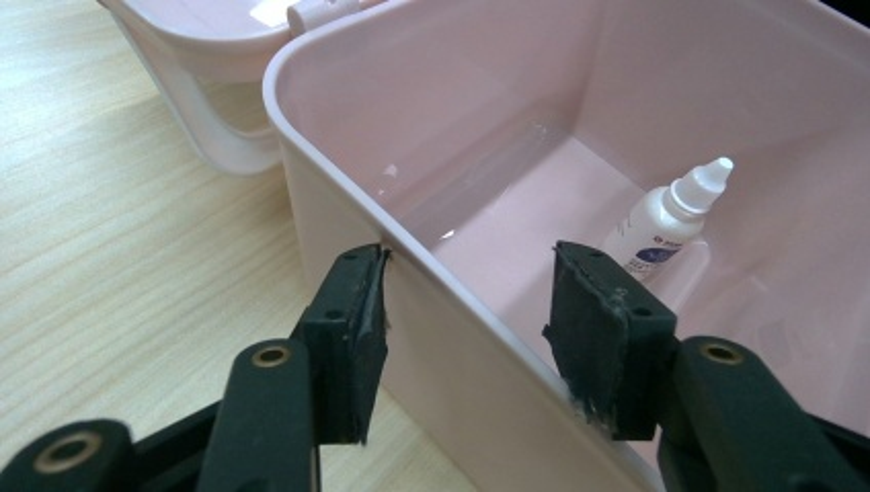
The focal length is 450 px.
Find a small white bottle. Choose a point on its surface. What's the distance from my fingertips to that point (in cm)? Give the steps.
Where the fingertips would meet: pixel (472, 275), depth ≈ 11.4 cm
Small white bottle: pixel (663, 224), depth ≈ 20.8 cm
Ahead = object depth − fingertip depth = 20.8 − 11.4 = 9.4 cm
Right of the fingertips ≈ 9.8 cm
Down from the fingertips ≈ -1.8 cm
Straight-line distance = √(ahead² + right² + down²) = √(9.4² + 9.8² + (-1.8)²) = 13.7 cm
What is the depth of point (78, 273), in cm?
19.9
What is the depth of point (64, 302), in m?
0.192
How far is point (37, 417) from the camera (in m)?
0.170
